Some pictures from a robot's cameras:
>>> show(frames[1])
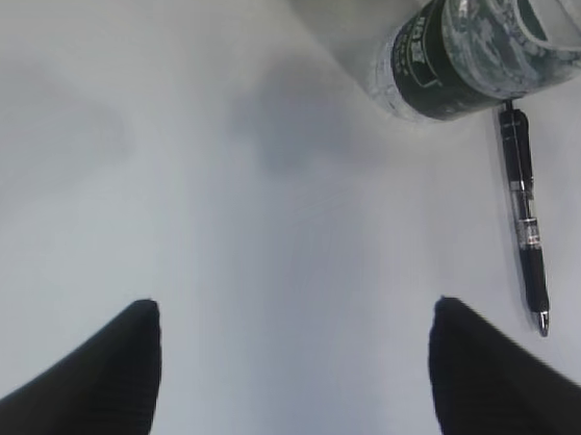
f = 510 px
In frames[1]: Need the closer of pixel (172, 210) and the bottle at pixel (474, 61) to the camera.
I'd say the bottle at pixel (474, 61).
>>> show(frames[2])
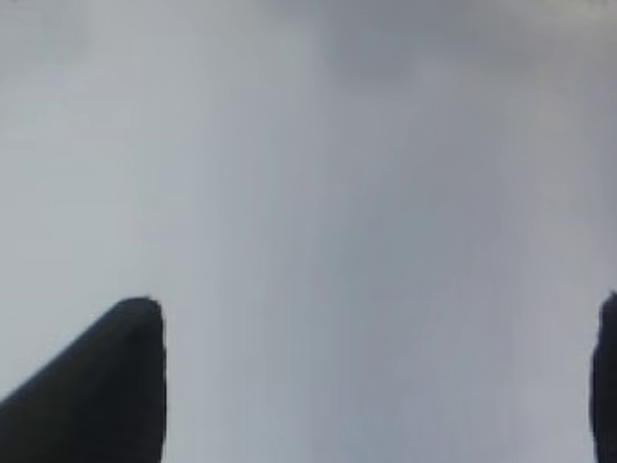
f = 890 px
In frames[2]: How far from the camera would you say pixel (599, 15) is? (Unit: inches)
About 11 inches from the camera.
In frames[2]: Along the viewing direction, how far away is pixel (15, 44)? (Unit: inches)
Depth: 10 inches.
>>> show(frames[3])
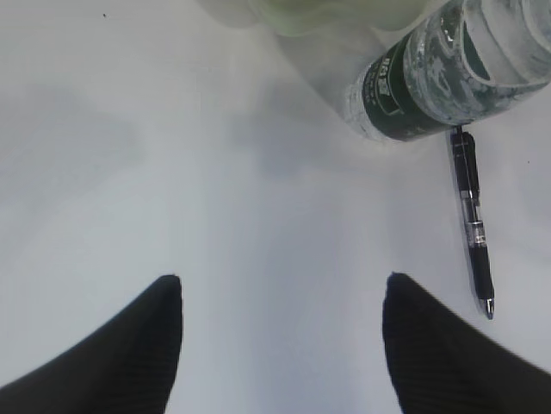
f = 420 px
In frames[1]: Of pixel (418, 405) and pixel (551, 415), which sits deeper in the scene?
Pixel (418, 405) is further.
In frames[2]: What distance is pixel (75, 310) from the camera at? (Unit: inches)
The depth is 11 inches.
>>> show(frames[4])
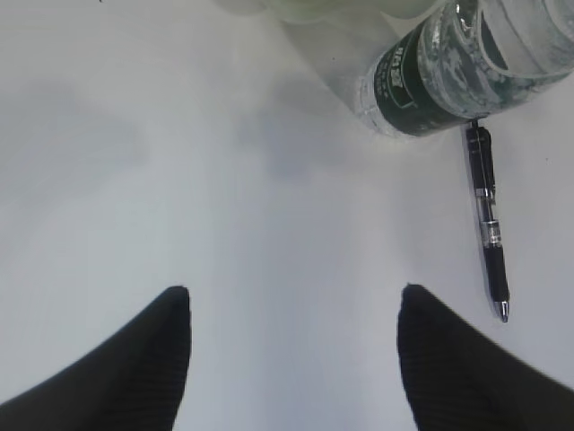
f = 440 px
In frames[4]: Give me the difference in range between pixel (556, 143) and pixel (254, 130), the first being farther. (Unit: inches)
Roughly 2 inches farther from the camera.
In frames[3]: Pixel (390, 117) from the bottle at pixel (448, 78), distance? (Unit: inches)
roughly 2 inches
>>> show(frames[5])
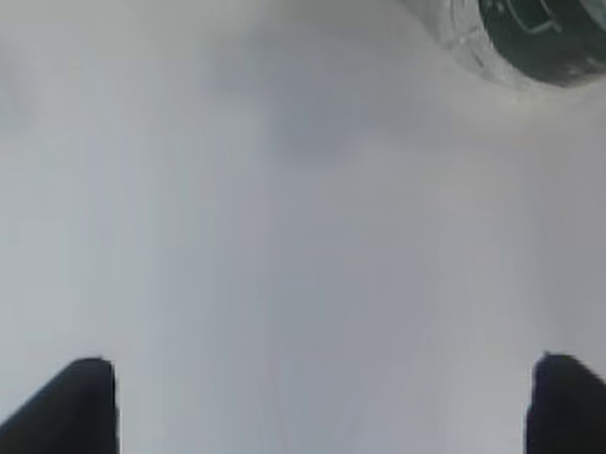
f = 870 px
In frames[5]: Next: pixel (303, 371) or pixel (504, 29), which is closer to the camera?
Pixel (504, 29) is closer to the camera.
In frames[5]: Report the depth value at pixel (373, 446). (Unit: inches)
Estimated at 12 inches.
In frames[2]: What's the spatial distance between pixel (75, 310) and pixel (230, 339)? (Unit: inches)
roughly 2 inches
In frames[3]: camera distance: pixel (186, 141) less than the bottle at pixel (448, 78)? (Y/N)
N
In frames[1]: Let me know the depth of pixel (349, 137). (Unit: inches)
About 12 inches from the camera.
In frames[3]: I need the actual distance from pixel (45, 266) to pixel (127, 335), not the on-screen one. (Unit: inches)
I'd say 8 inches.
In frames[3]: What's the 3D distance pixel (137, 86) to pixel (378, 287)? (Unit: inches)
Looks like 8 inches.
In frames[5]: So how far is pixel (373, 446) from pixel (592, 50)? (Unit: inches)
Roughly 6 inches.
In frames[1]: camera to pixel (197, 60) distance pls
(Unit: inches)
Approximately 11 inches.
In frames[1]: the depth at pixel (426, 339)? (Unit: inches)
Close to 12 inches.
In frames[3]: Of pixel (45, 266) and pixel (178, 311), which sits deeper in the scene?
That would be pixel (45, 266).
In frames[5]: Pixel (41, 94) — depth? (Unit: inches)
The depth is 11 inches.
